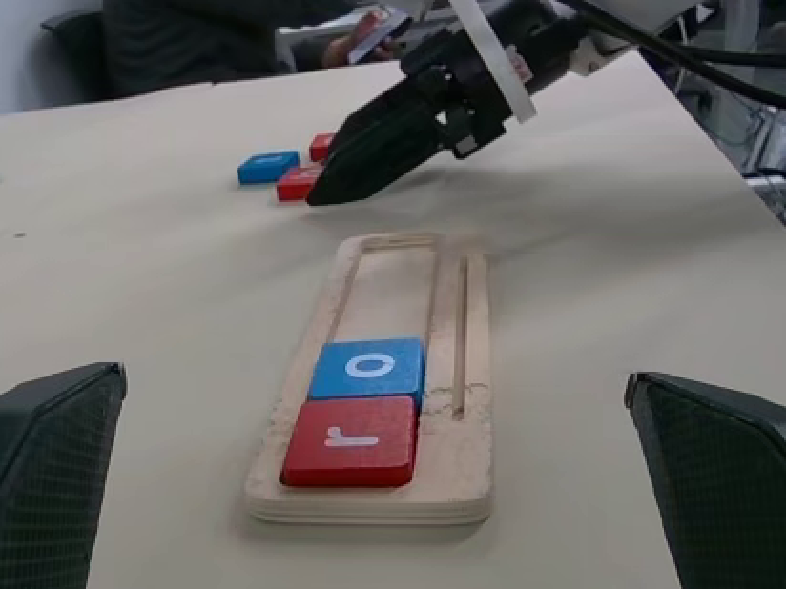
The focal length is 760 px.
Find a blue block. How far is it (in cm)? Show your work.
Pixel: (363, 366)
Opposite edges: (318, 364), (422, 374)
Size in pixels = √((422 − 318)² + (374 − 364)²) = 104 px
Actual size ≈ 3.2 cm
Depth = focal length × actual size ÷ size in pixels = 760 × 3.2 ÷ 104 = 23.4 cm
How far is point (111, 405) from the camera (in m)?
0.10
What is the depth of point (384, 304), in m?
0.27
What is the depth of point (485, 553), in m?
0.17
